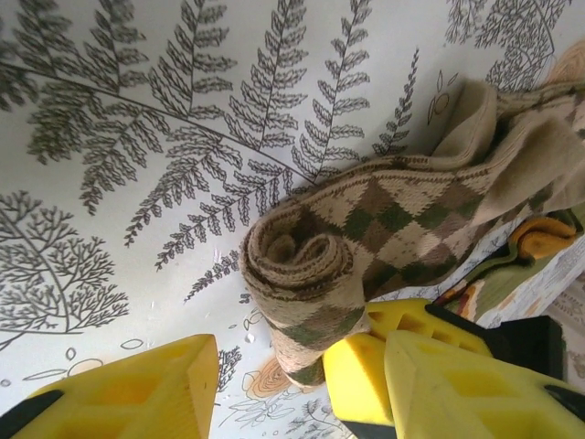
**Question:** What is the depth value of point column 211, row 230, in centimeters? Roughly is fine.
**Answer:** 10 cm

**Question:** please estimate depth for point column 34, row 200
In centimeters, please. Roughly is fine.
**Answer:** 7 cm

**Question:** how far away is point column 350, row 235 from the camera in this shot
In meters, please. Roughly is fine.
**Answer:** 0.13 m

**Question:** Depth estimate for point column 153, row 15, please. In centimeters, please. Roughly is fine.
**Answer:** 6 cm

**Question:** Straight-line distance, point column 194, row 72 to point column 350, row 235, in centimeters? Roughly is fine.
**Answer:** 7 cm

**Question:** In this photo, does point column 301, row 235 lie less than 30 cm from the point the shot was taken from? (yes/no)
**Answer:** yes

